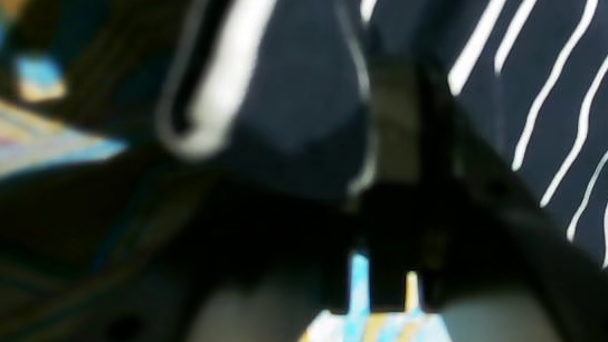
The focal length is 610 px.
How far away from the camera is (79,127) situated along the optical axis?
9.0 centimetres

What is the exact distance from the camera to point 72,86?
0.087 m

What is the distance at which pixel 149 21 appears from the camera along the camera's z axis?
0.271 feet

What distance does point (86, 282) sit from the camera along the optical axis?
9.8 centimetres
